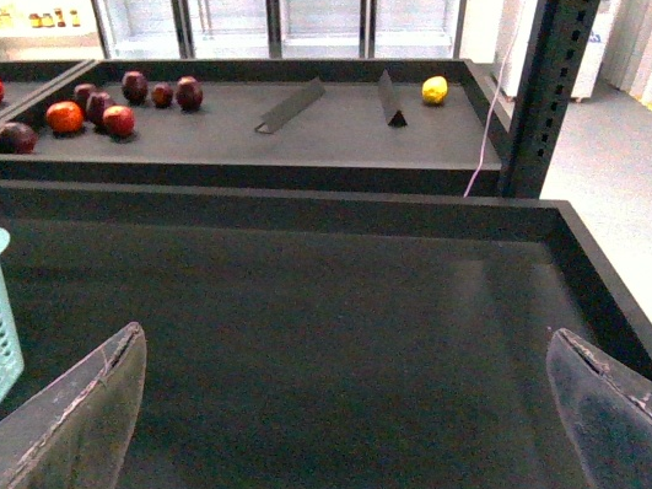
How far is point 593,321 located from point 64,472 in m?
0.72

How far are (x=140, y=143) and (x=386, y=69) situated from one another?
0.82 m

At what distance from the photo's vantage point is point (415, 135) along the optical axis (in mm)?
1201

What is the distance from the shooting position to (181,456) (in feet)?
1.64

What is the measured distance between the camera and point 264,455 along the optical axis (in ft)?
1.66

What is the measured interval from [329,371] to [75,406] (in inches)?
21.55

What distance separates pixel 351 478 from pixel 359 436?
0.159ft

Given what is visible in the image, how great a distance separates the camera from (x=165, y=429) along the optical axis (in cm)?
52.6

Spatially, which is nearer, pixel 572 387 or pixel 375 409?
pixel 572 387

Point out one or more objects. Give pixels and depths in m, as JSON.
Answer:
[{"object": "lemon", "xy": [435, 89], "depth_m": 1.374}, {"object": "steel post", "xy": [551, 57], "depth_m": 0.700}, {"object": "shelf", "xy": [283, 143], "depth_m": 1.169}]

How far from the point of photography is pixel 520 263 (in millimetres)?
788

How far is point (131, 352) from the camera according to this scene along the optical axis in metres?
0.09

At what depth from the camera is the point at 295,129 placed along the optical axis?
123.9cm

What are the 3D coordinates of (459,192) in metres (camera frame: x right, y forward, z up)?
(0.247, 0.914, 0.097)

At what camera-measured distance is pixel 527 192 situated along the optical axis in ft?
2.74

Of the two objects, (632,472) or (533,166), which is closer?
(632,472)

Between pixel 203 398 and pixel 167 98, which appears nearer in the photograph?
pixel 203 398

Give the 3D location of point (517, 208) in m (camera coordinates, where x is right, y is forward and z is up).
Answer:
(0.312, 0.809, 0.060)
